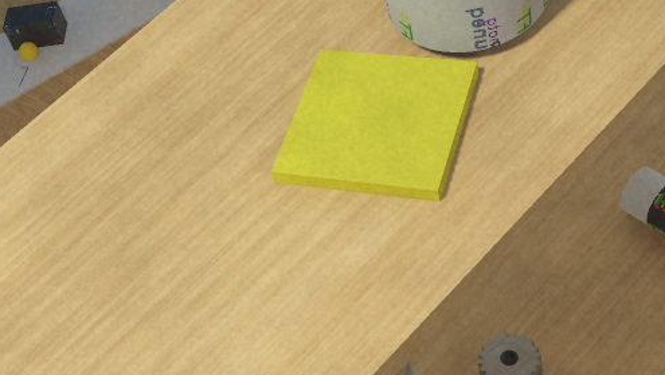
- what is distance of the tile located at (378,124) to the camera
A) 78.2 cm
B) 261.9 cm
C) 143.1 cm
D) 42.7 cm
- D
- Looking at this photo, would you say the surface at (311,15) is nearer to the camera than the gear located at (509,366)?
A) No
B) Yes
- B
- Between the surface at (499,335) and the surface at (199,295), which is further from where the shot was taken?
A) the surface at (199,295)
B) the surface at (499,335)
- B
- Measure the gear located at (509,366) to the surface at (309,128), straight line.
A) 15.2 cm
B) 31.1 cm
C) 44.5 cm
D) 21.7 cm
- D
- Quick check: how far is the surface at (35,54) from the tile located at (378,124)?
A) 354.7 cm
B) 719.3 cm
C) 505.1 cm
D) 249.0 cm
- D
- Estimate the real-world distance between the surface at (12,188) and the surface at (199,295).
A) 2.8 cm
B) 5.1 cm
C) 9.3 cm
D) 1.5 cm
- C
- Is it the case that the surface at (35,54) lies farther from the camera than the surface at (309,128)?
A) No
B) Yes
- B
